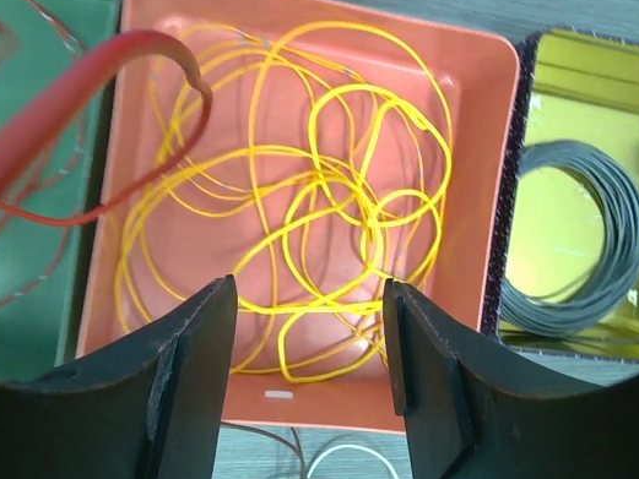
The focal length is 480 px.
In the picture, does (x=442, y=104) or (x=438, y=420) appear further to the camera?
(x=442, y=104)

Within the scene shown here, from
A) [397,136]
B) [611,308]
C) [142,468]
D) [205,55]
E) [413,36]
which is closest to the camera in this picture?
[142,468]

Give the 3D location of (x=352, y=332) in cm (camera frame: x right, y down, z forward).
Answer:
(2.0, 5.5, 28.6)

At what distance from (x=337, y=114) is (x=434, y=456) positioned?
0.695ft

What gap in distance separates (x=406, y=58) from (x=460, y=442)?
0.234m

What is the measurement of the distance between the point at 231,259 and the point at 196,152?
6.1 cm

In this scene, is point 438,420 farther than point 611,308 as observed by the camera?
No

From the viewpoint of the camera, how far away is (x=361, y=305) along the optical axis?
0.281 m

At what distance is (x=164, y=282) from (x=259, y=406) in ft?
0.280

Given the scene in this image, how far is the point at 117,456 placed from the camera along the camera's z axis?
0.064m

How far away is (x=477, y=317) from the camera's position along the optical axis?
0.239 meters

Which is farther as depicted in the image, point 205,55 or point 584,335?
point 584,335

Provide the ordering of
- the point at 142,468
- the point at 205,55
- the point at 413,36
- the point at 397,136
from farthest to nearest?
the point at 397,136 > the point at 205,55 > the point at 413,36 > the point at 142,468

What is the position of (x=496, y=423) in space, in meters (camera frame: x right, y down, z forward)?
(0.023, 0.024, 0.062)

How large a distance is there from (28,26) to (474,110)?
0.778 ft

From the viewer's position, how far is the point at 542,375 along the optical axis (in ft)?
0.251

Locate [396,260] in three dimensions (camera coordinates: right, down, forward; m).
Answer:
(0.046, 0.012, 0.286)

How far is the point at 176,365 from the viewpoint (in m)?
0.088

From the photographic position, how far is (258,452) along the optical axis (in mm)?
282

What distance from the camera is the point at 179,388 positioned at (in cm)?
8.9

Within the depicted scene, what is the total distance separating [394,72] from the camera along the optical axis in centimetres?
27.6

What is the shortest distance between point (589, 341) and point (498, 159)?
0.150m

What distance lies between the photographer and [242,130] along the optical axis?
26.4cm
